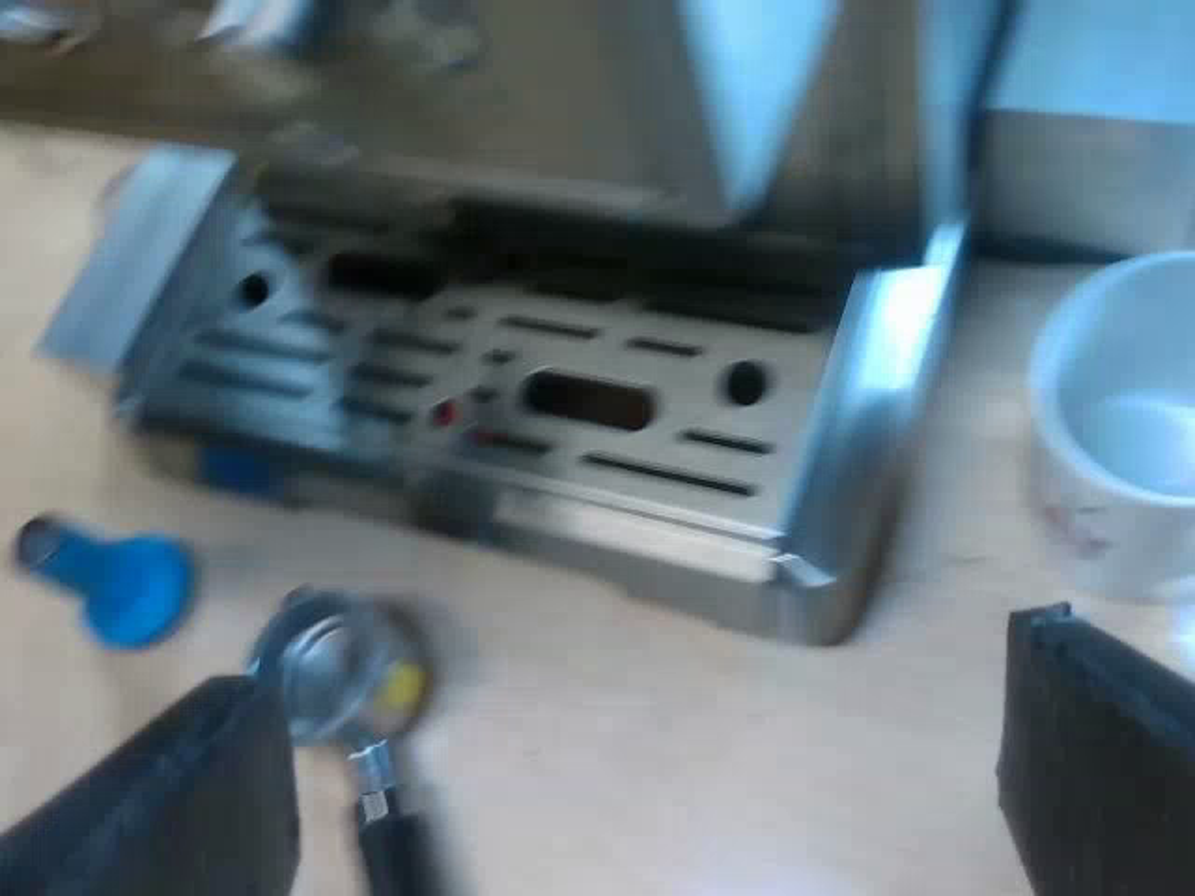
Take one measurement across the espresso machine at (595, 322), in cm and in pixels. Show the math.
Actual size ~ 38.9 cm
Edge pixels: (53, 322), (947, 322)
Size in the image = 947 - 53 = 894 px
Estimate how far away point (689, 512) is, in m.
0.39
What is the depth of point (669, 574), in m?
0.40
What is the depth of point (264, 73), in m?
0.21
